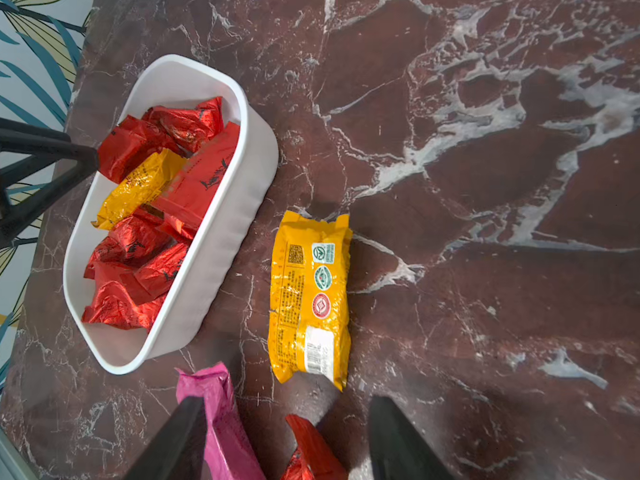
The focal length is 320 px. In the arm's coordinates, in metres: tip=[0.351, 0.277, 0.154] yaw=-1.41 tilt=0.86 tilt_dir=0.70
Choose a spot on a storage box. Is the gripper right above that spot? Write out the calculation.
Storage box: at (231, 240)
Where the gripper would land: (395, 360)
Error right in the image: about -0.119 m
Error up in the image: about 0.082 m
Image right, in the arm's axes = (cos(yaw), sin(yaw)) = (cos(-1.41), sin(-1.41)) = (0.160, -0.987)
Image up, in the arm's axes = (-sin(yaw), cos(yaw)) = (0.987, 0.160)
Move = error right * image right + error up * image up = -0.119 * (0.160, -0.987) + 0.082 * (0.987, 0.160) = (0.062, 0.131) m
Goal = tip + move = (0.351, 0.277) + (0.062, 0.131) = (0.413, 0.408) m
Length of the move = sqrt(0.062^2 + 0.131^2) = 0.145 m
Lined up (within 0.02 m)? 0.145 >= 0.02, so no
